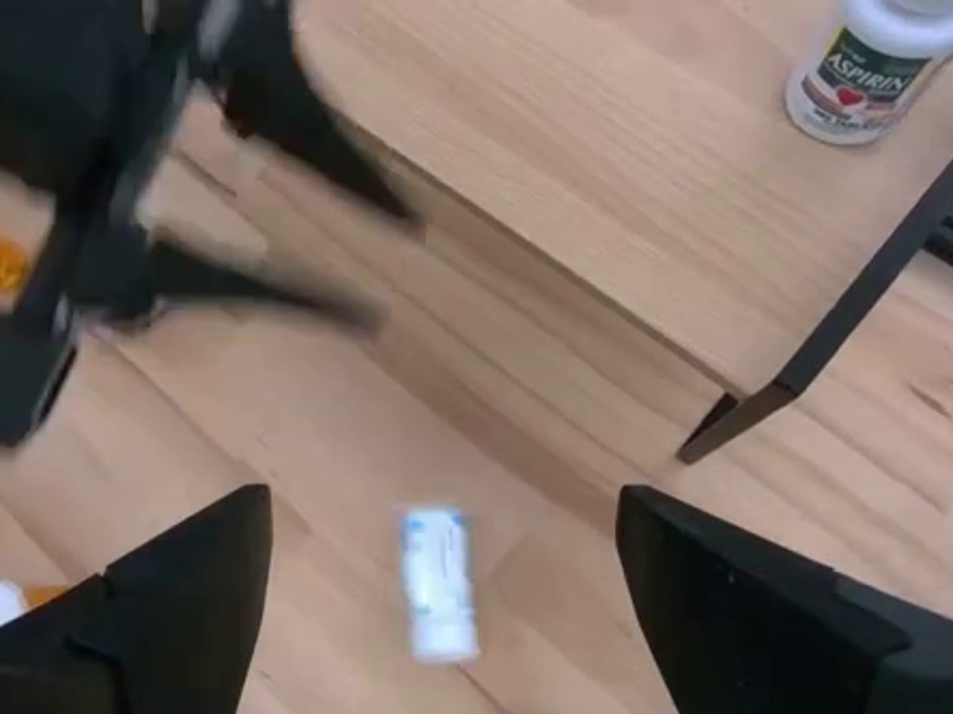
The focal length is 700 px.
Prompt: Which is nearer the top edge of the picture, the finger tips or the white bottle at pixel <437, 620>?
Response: the finger tips

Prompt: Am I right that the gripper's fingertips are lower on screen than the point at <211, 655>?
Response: no

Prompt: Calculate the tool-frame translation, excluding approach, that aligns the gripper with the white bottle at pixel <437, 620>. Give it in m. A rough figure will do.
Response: 0.02 to the right and 0.20 down

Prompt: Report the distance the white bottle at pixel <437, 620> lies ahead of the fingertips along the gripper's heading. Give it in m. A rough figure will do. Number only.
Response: 0.22

